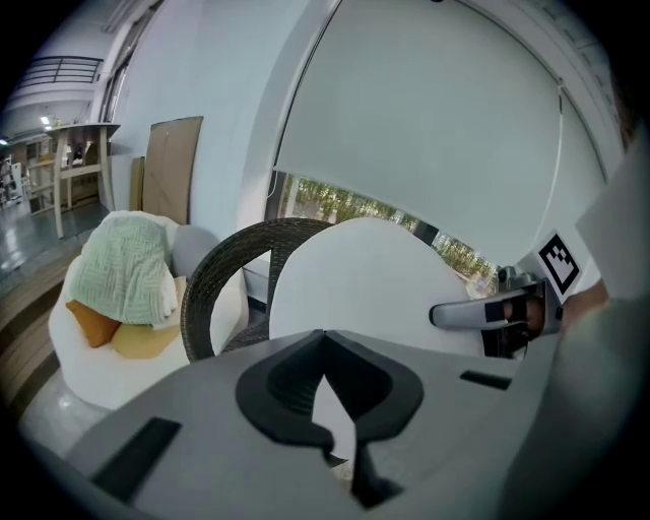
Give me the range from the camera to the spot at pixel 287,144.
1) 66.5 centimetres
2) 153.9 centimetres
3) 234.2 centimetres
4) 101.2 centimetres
1
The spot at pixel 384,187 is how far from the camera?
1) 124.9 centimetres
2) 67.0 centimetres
2
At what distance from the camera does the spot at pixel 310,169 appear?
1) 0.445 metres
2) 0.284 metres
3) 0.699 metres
3
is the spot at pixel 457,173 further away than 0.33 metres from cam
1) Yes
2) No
1
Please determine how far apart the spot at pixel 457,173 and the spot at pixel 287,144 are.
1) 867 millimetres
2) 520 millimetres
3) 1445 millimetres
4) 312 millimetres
1
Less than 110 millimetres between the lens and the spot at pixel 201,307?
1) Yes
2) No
2
